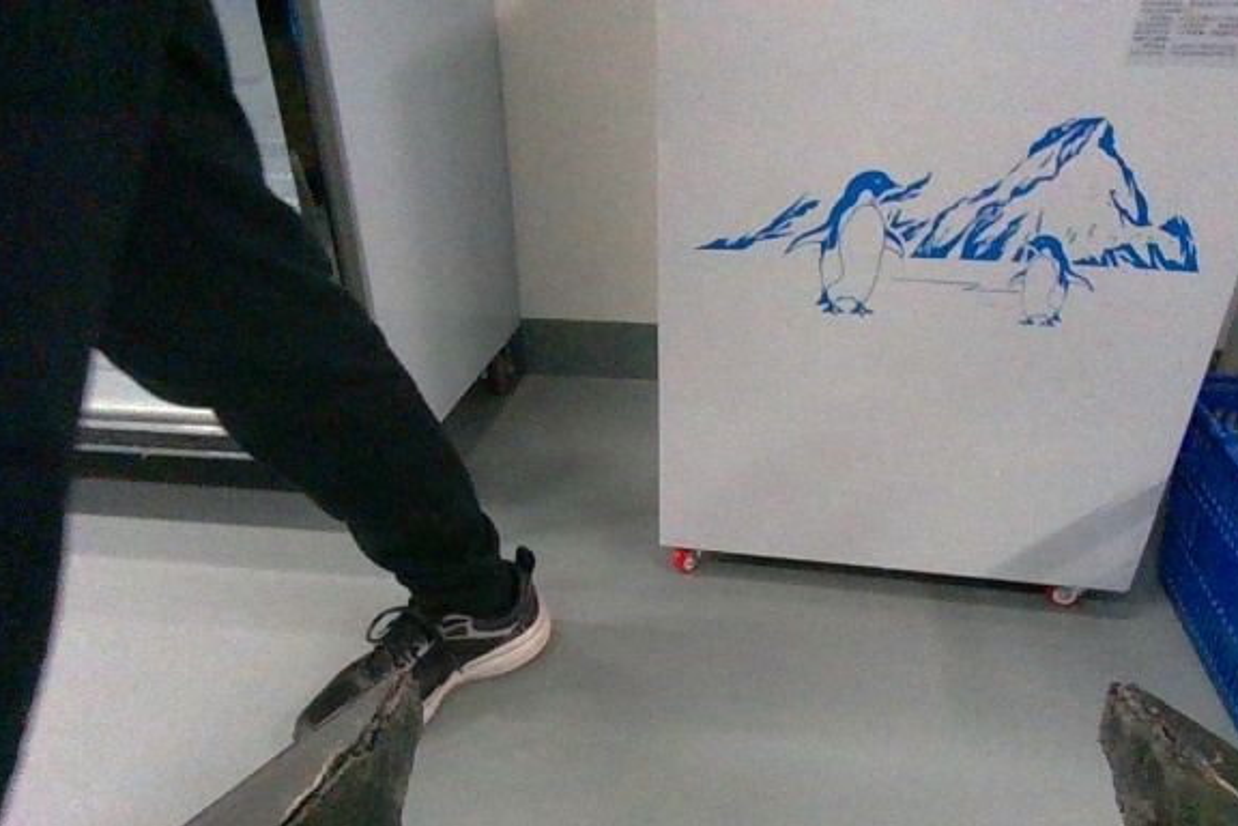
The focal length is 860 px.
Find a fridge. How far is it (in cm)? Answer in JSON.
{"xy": [957, 224], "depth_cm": 76.1}
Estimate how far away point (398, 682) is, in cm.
9.5
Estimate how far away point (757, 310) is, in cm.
83.3
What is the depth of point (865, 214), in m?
0.770
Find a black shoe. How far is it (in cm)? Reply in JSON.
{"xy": [448, 650], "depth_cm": 83.8}
